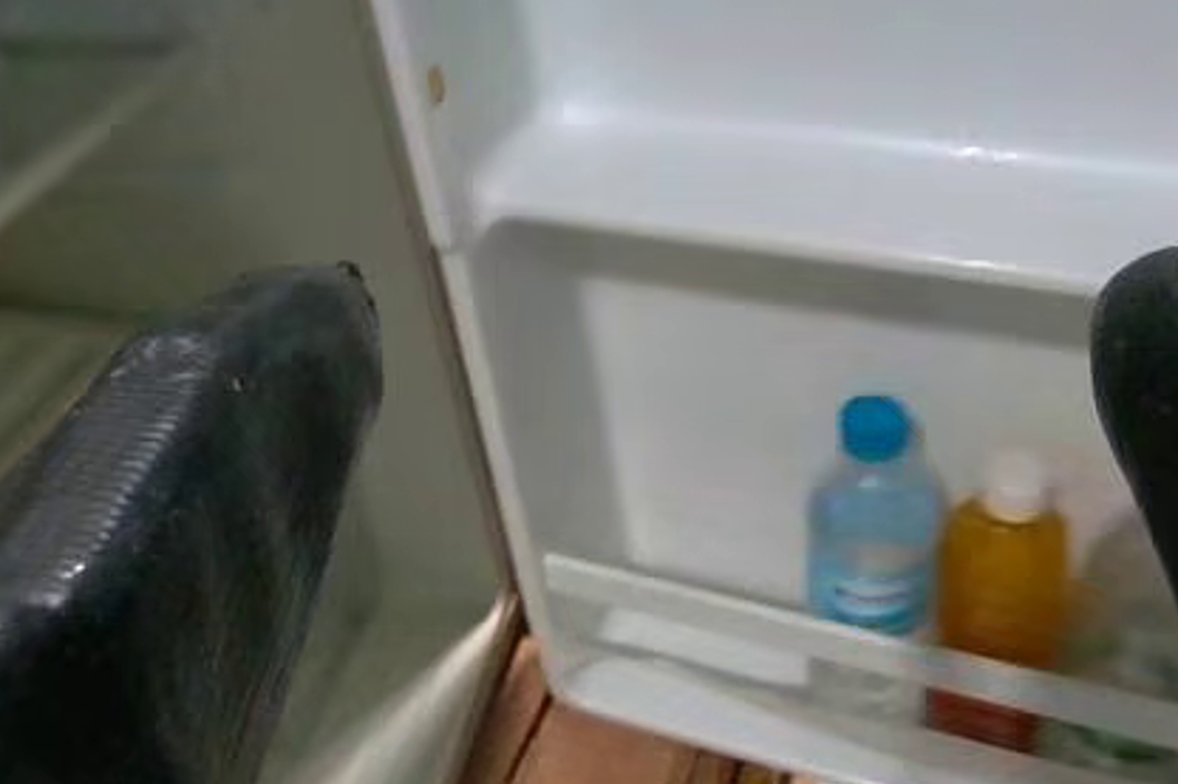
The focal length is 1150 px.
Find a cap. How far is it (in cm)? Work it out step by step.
Location: (1015, 488)
Endpoints: (1016, 451), (1016, 522)
Apparent span = 522 - 451 = 71 px
Real span ≈ 3.0 cm
Depth = focal length · real span / apparent span = 1150 · 3.0 / 71 = 48.6 cm
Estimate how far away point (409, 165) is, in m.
0.439
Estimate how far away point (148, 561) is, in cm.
6.3
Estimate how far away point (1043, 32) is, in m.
0.395
